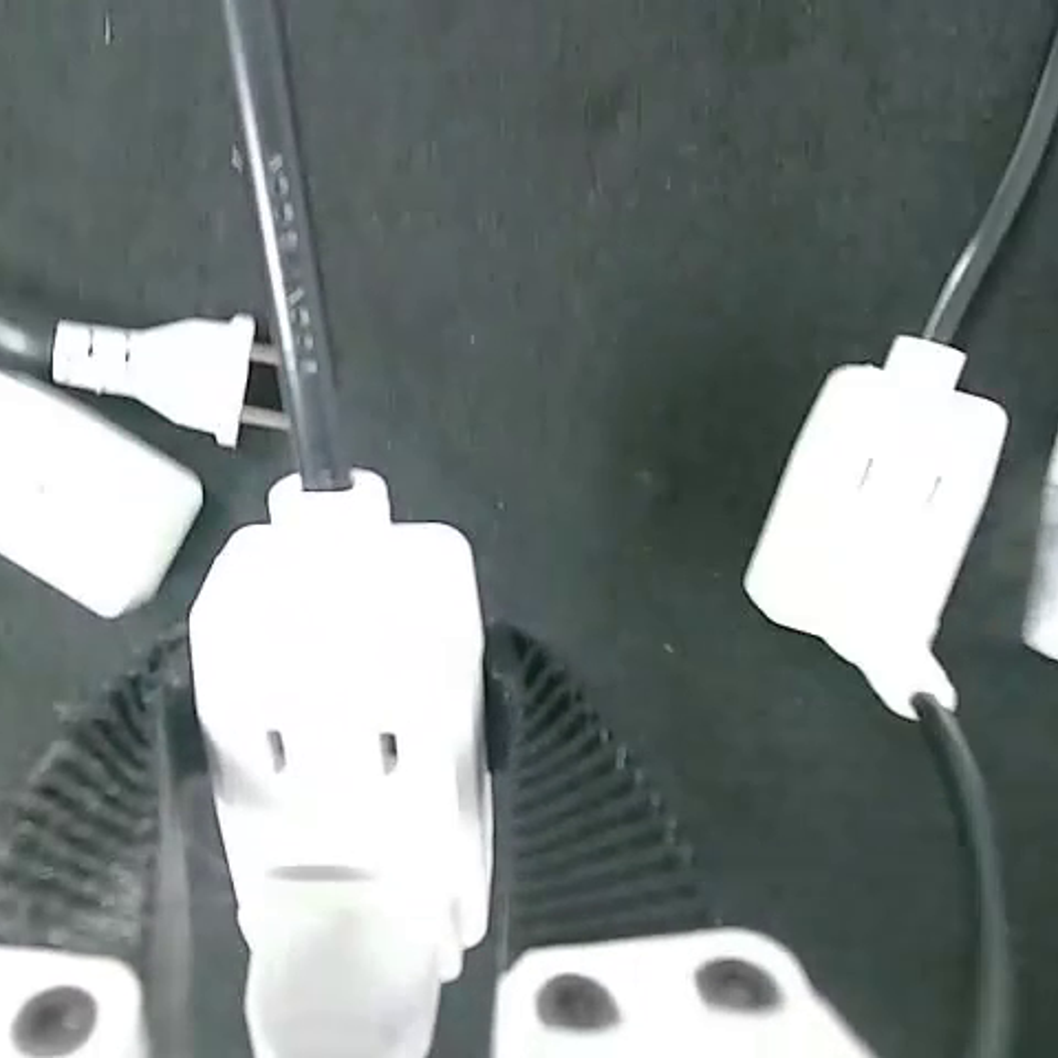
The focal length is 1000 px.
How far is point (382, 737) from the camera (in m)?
0.112
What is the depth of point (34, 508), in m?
0.191
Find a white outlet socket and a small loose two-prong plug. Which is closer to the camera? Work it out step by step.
White outlet socket: pixel (336, 750), depth ~ 11.2 cm
Small loose two-prong plug: pixel (168, 371), depth ~ 18.7 cm
Comparison: 11.2 < 18.7
Closer to the camera: white outlet socket
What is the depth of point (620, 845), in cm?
9.1
